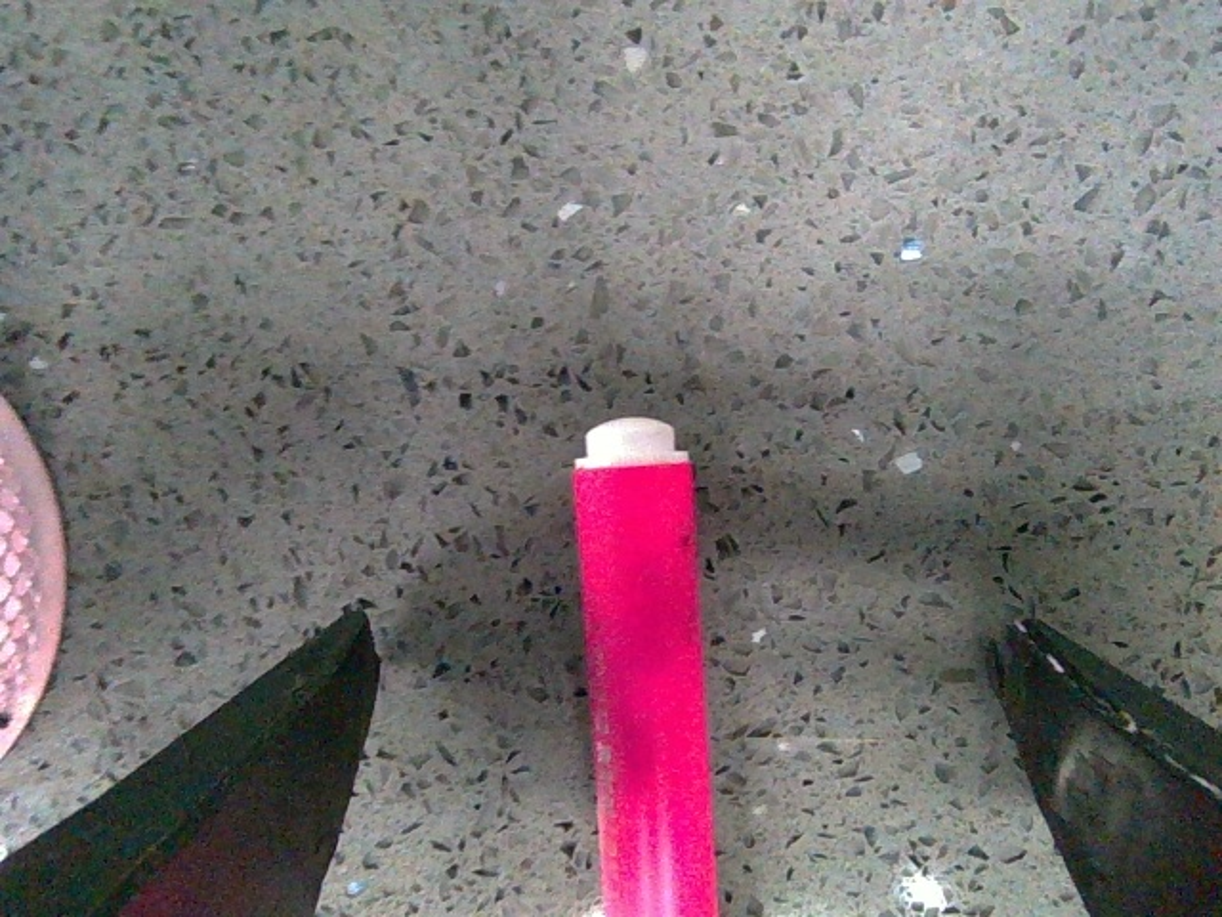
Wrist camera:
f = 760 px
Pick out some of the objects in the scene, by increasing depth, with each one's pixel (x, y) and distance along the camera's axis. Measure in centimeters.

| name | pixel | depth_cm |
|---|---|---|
| pink marker | [634, 501] | 9.5 |
| pink round object | [33, 570] | 10.9 |

